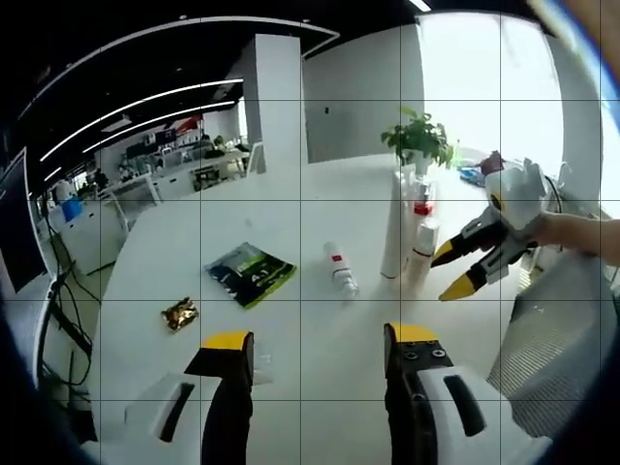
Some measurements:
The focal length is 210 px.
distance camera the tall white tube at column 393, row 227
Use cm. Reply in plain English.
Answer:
The tall white tube at column 393, row 227 lies at roughly 23.9 centimetres from the camera.
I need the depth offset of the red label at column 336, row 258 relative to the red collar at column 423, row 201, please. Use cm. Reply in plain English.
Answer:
The red label at column 336, row 258 sits deeper in the scene than the red collar at column 423, row 201, by 8.1 centimetres.
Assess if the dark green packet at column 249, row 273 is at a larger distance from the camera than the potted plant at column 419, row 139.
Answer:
no
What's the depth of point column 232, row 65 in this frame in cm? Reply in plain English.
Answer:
The depth at point column 232, row 65 is 297.7 centimetres.
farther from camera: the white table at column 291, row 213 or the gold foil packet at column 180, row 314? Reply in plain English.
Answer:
Seen from the camera, of the white table at column 291, row 213 and the gold foil packet at column 180, row 314 the further one is the white table.
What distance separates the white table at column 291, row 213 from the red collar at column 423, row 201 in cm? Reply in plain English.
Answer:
Measured in 3D, the distance from the white table at column 291, row 213 to the red collar at column 423, row 201 is 39.0 centimetres.
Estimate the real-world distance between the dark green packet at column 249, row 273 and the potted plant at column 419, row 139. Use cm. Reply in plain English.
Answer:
A straight line from the dark green packet at column 249, row 273 to the potted plant at column 419, row 139 would be 95.2 centimetres long.
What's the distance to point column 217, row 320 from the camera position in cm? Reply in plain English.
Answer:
From the viewpoint of this photo, point column 217, row 320 is 26.1 centimetres away.
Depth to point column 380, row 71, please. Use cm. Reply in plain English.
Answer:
Measured from the camera, point column 380, row 71 is 206.1 centimetres away.
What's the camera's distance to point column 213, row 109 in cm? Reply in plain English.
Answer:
Along the camera's viewing axis, point column 213, row 109 is 440.1 centimetres out.
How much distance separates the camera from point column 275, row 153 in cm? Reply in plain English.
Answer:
The estimated depth of point column 275, row 153 from the camera is 273.3 centimetres.
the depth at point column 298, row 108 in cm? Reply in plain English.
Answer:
Point column 298, row 108 is at a depth of 263.6 centimetres.
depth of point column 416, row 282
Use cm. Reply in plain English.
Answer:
Point column 416, row 282 is at a depth of 26.0 centimetres.
